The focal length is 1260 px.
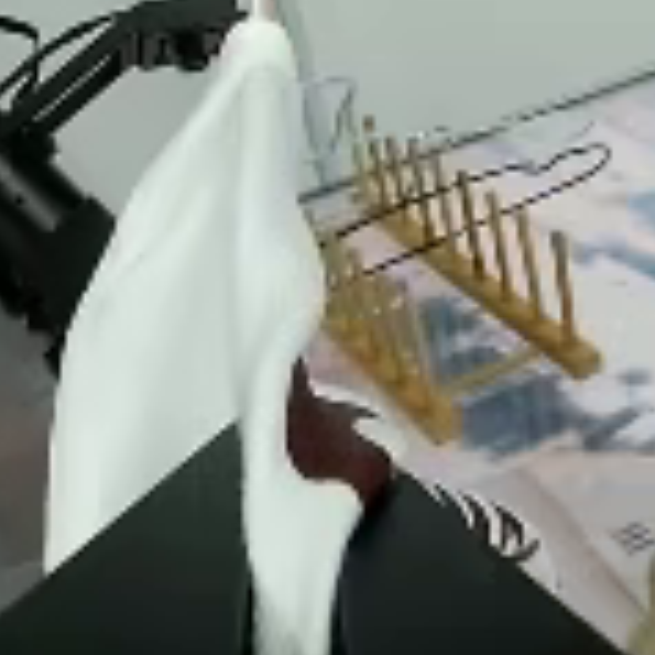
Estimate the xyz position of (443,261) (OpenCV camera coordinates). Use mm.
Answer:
(96, -55, 1053)

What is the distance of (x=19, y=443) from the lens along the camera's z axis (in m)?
0.951

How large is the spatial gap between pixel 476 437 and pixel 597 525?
124mm

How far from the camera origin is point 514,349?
3.025 ft

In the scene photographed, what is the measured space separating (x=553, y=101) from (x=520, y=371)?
0.491 meters

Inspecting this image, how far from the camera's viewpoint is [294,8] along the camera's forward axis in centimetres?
116.5

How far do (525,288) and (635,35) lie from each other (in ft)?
1.468

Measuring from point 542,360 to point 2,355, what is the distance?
47.3cm

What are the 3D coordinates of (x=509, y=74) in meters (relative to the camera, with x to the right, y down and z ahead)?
(0.184, -0.257, 1.281)

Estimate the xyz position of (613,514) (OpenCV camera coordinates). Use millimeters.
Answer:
(165, 108, 740)

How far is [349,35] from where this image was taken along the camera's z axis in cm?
120.0

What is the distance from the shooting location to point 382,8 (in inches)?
47.16

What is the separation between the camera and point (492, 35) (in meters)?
1.254

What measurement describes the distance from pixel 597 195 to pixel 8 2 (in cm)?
53.7

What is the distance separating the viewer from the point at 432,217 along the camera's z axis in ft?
3.627

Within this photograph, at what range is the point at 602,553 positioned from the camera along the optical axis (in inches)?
28.10

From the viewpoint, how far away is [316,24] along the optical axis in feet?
3.874

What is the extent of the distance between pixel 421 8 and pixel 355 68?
0.085m
